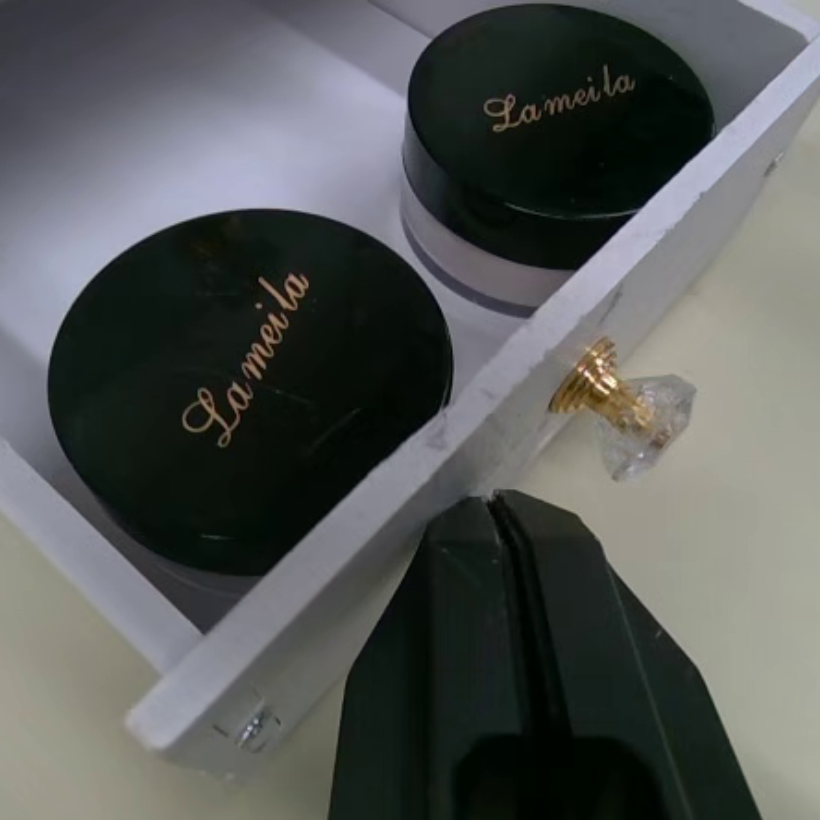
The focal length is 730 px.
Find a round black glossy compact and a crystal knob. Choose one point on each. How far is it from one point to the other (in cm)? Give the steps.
Round black glossy compact: at (255, 351), depth ≈ 9.7 cm
Crystal knob: at (641, 414), depth ≈ 9.6 cm
Difference in the image plane ≈ 5.2 cm
Depth difference = 9.7 − 9.6 = 0.1 cm
Straight-line distance = √(difference in the image plane² + depth difference²) = √(5.2² + 0.1²) = 5.2 cm
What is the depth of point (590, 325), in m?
0.089
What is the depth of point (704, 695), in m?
0.063
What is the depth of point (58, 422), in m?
0.090
